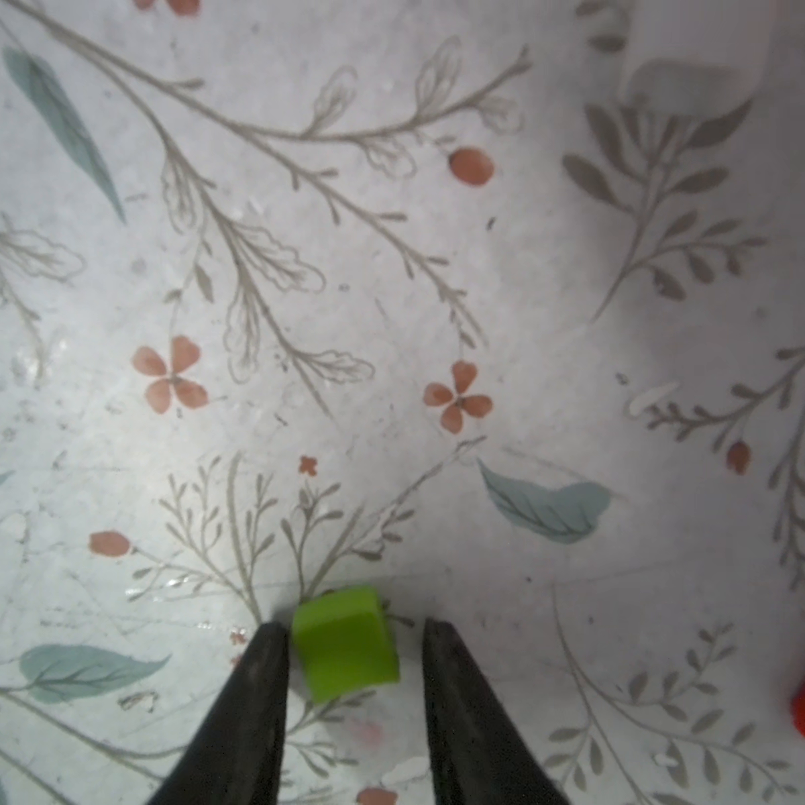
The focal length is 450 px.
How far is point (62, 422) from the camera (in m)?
0.087
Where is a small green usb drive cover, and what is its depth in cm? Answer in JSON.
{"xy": [344, 651], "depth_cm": 8.9}
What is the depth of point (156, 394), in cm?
8.7
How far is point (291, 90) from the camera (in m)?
0.076
